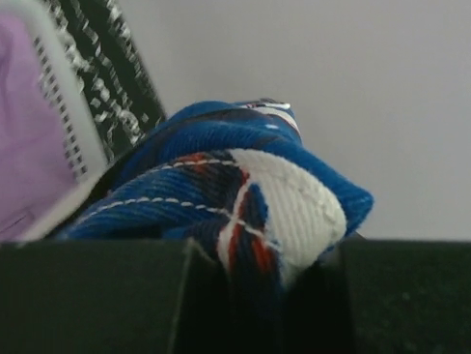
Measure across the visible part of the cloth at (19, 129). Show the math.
Actual size ≈ 19.7 cm
Opposite edges: (19, 20), (19, 233)
Apparent size = 233 - 20 = 213 px
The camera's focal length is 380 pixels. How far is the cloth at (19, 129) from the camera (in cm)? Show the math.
Depth = focal length · actual size / apparent size = 380 · 19.7 / 213 = 35.1 cm
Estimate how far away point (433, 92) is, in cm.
38.6
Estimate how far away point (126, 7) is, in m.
0.59
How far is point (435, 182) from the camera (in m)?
0.40
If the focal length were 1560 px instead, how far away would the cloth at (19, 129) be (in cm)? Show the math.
Depth = focal length · actual size / apparent size = 1560 · 19.7 / 213 = 144.3 cm
